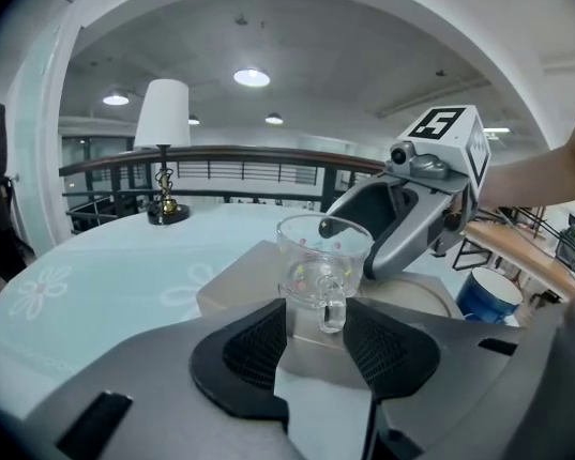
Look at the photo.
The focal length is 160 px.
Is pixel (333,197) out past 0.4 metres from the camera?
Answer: yes
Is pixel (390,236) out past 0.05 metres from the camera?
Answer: yes
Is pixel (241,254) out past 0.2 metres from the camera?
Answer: yes
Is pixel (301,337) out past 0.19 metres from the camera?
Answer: no
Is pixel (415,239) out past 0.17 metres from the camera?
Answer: no
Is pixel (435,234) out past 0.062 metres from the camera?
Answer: yes
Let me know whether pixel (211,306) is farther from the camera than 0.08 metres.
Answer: yes
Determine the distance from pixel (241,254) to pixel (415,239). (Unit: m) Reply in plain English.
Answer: The distance from pixel (241,254) to pixel (415,239) is 0.280 metres.
